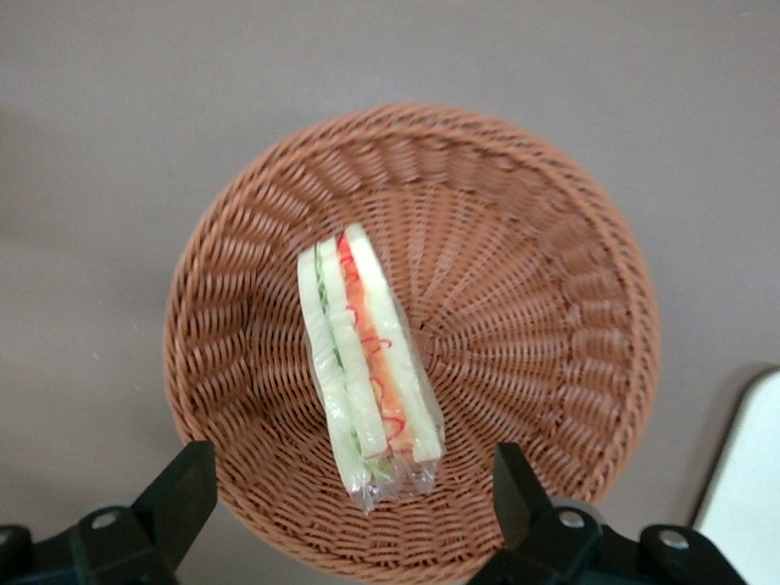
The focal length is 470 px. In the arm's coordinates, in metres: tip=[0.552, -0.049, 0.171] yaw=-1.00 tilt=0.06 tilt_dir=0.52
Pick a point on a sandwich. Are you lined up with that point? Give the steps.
Sandwich: at (367, 354)
Going straight down, the gripper lands at: (366, 397)
Gap right in the image ≈ 0.001 m
Gap up in the image ≈ 0.017 m
Image right, in the arm's axes = (cos(yaw), sin(yaw)) = (cos(-1.00), sin(-1.00)) = (0.540, -0.841)
Image up, in the arm's axes = (-sin(yaw), cos(yaw)) = (0.841, 0.540)
Move = gap right · image right + gap up · image up = 0.001 · (0.540, -0.841) + 0.017 · (0.841, 0.540) = (0.015, 0.008) m
Goal = tip + move = (0.552, -0.049) + (0.015, 0.008) = (0.567, -0.041) m
Distance to move = √(0.015² + 0.008²) = 0.017 m
Lined up (within 0.02 m)? 0.017 < 0.02, so yes
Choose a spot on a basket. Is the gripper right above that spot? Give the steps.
Basket: at (536, 306)
Going straight down, the gripper lands at: (366, 397)
Gap right in the image ≈ 0.110 m
Gap up in the image ≈ 0.029 m
Image right, in the arm's axes = (cos(yaw), sin(yaw)) = (cos(-1.00), sin(-1.00)) = (0.540, -0.841)
Image up, in the arm's axes = (-sin(yaw), cos(yaw)) = (0.841, 0.540)
Move = gap right · image right + gap up · image up = 0.110 · (0.540, -0.841) + 0.029 · (0.841, 0.540) = (0.084, -0.077) m
Goal = tip + move = (0.552, -0.049) + (0.084, -0.077) = (0.636, -0.126) m
Distance to move = √(0.084² + (-0.077)²) = 0.114 m
Lined up (within 0.02 m)? 0.114 ≥ 0.02, so no
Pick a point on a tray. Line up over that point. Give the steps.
Tray: at (750, 489)
Going straight down, the gripper lands at: (366, 397)
Gap right in the image ≈ 0.276 m
Gap up in the image ≈ -0.112 m
Image right, in the arm's axes = (cos(yaw), sin(yaw)) = (cos(-1.00), sin(-1.00)) = (0.540, -0.841)
Image up, in the arm's axes = (-sin(yaw), cos(yaw)) = (0.841, 0.540)
Move = gap right · image right + gap up · image up = 0.276 · (0.540, -0.841) + (-0.112) · (0.841, 0.540) = (0.055, -0.293) m
Goal = tip + move = (0.552, -0.049) + (0.055, -0.293) = (0.607, -0.342) m
Distance to move = √(0.055² + (-0.293)²) = 0.298 m
Lined up to begin with (within 0.02 m)? 0.298 ≥ 0.02, so no
